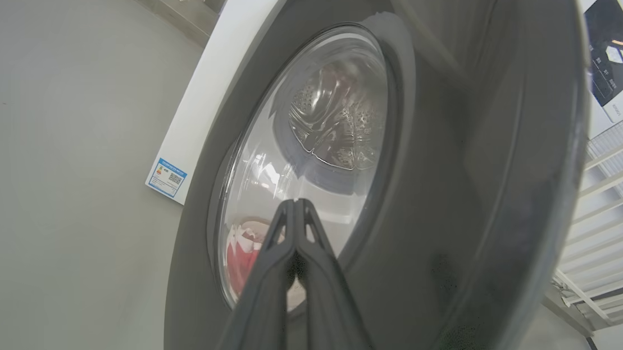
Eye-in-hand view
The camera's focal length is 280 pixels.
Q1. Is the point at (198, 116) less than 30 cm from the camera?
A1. No.

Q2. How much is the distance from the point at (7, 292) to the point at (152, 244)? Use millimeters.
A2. About 252 mm.

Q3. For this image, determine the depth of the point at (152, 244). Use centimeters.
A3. About 59.9 cm.

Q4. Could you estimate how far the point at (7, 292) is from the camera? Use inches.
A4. About 15.5 in.

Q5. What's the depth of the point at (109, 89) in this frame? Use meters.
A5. About 0.721 m.

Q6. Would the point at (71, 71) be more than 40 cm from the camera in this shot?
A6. Yes.

